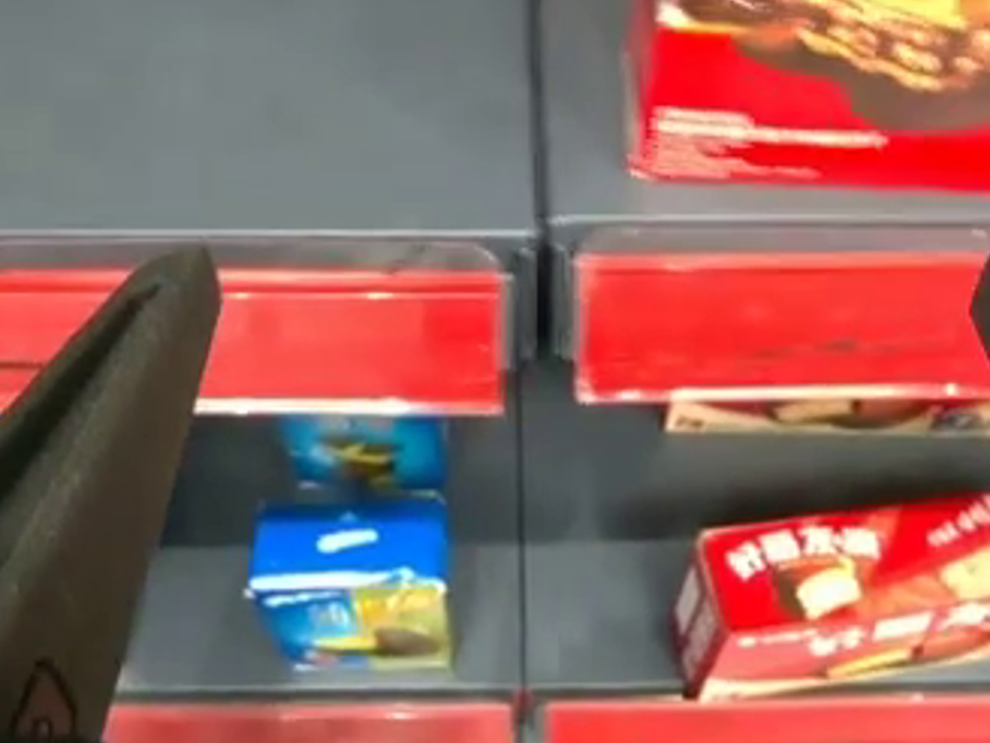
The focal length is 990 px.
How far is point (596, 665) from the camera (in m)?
0.592
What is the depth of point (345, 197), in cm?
26.5
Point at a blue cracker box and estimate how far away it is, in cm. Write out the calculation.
Position in the image: (351, 563)
Opposite edges: (248, 590), (444, 580)
Apparent span = sqrt((444 - 248)^2 + (590 - 580)^2) = 196 px
Real span: about 9.9 cm
Depth = focal length * real span / apparent span = 990 * 9.9 / 196 = 50.0 cm
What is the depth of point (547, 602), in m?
0.615
